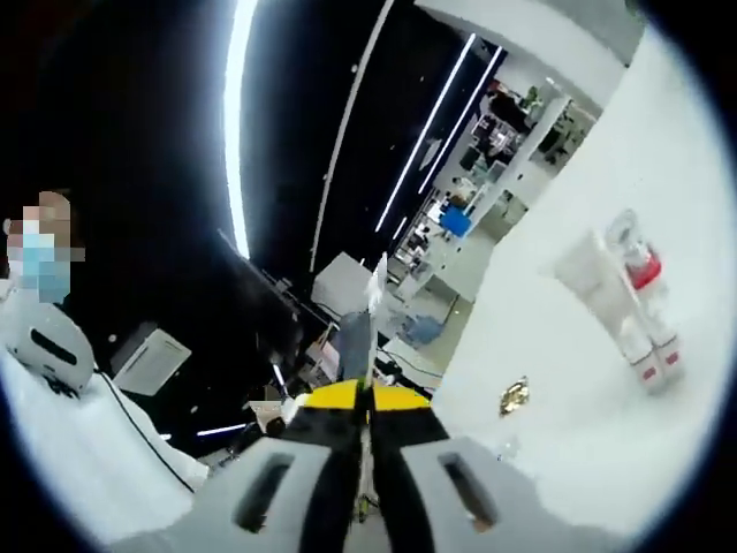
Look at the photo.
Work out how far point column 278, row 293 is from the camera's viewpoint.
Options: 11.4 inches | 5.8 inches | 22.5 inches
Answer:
22.5 inches
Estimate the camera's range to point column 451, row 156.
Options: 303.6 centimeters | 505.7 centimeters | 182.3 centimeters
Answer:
505.7 centimeters
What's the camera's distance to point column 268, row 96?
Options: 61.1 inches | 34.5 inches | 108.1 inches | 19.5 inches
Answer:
61.1 inches
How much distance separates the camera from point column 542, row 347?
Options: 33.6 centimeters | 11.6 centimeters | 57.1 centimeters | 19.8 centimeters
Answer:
33.6 centimeters
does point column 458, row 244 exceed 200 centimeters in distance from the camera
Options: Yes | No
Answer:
Yes
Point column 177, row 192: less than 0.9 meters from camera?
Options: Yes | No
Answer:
No
